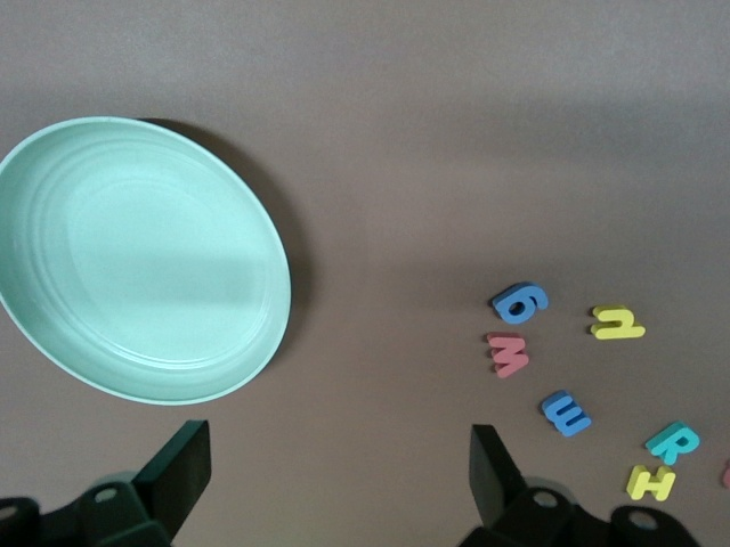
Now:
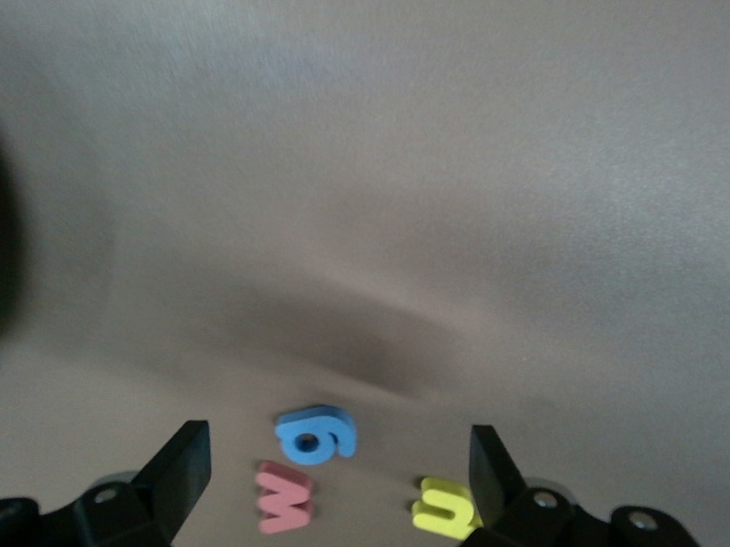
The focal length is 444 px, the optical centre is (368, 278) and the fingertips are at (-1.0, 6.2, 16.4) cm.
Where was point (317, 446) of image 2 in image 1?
[524, 308]
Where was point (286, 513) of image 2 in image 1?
[513, 359]
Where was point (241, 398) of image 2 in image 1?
[466, 296]
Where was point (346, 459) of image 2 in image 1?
[544, 311]
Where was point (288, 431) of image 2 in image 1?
[502, 305]
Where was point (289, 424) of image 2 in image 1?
[502, 301]
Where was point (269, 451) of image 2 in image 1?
[493, 323]
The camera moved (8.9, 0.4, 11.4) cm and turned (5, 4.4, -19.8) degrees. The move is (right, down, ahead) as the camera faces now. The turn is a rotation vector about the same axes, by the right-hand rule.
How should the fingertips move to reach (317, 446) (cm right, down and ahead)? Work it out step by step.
In image 1: (524, 308)
Lens distortion: small
Corrected for the turn = (524, 308) rotated by (-5, -4.4, 19.8) degrees = (464, 391)
Disparity in x = 464 - 317 = 147 px
Pixels from centre = 464 - 368 = 96 px
Depth = (focal length * move right - pixels from centre * move ahead) / disparity = (444 * 8.9 - 96 * 11.4) / 147 = (3951.6 - 1094.4) / 147 = 2857.2 / 147 = 19.4 cm
Right of the camera = (x - centre x) * depth / focal length = (317 - 368) * 19.4 / 444 = -2.2 cm
Down from the camera = (y - centre y) * depth / focal length = (446 - 278) * 19.4 / 444 = 7.3 cm
Offset = (right, down, depth) - fingertips = (-2.2, 7.3, 19.4) - (-1.0, 6.2, 16.4) = (-1.2, 1.1, 3.0) cm
Would closing now pinch that exact spot? no
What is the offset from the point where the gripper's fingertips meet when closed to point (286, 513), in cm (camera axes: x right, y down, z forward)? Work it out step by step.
In image 1: (513, 359)
Lens distortion: small
Corrected for the turn = (513, 359) rotated by (-5, -4.4, 19.8) degrees = (437, 436)
Disparity in x = 437 - 286 = 151 px
Pixels from centre = 437 - 368 = 69 px
Depth = (focal length * move right - pixels from centre * move ahead) / disparity = (444 * 8.9 - 69 * 11.4) / 151 = (3951.6 - 786.6) / 151 = 3165 / 151 = 21.0 cm
Right of the camera = (x - centre x) * depth / focal length = (286 - 368) * 21.0 / 444 = -3.9 cm
Down from the camera = (y - centre y) * depth / focal length = (513 - 278) * 21.0 / 444 = 11.1 cm
Offset = (right, down, depth) - fingertips = (-3.9, 11.1, 21.0) - (-1.0, 6.2, 16.4) = (-2.9, 4.9, 4.6) cm
Would closing now pinch that exact spot? no
